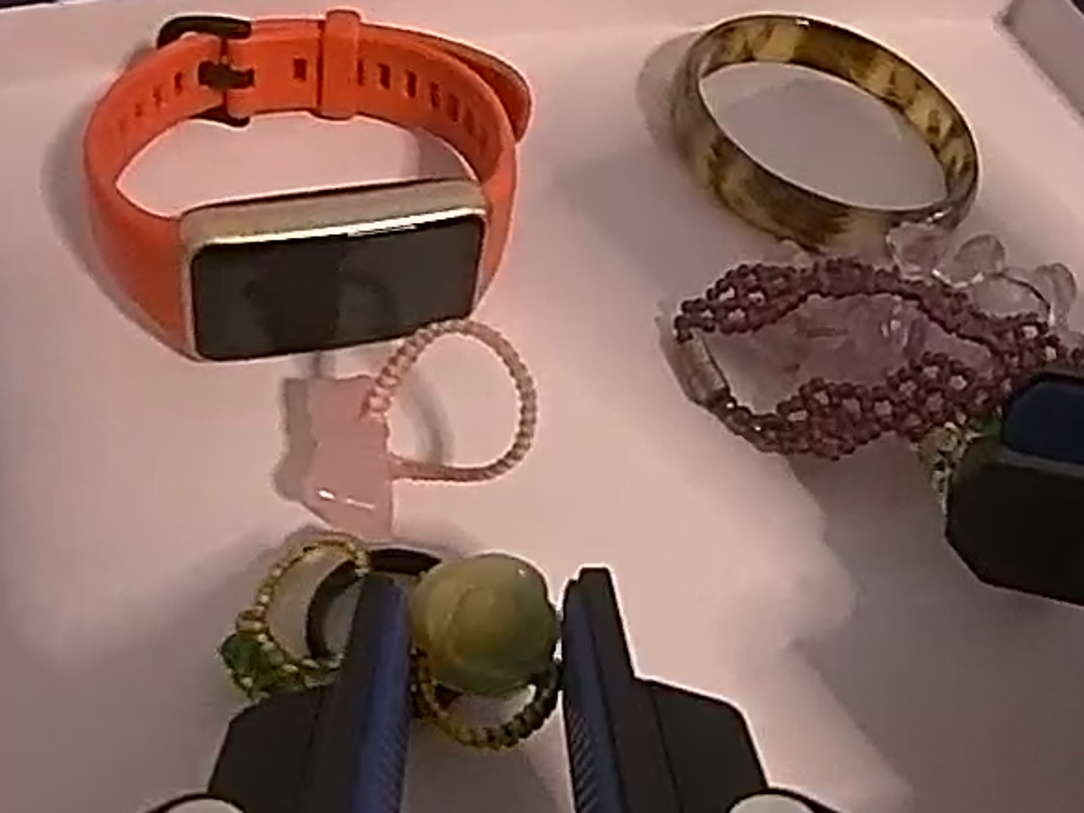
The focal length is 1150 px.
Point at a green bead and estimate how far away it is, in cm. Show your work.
Pixel: (482, 616)
Opposite edges: (483, 555), (483, 696)
Size in pixels = 696 - 555 = 141 px
Actual size ≈ 1.6 cm
Distance = focal length × actual size / size in pixels = 1150 × 1.6 / 141 = 13.0 cm
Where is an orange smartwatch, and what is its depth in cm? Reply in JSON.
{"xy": [357, 265], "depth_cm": 15.2}
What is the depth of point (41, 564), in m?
0.14
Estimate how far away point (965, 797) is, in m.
0.13
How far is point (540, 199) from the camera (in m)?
0.19
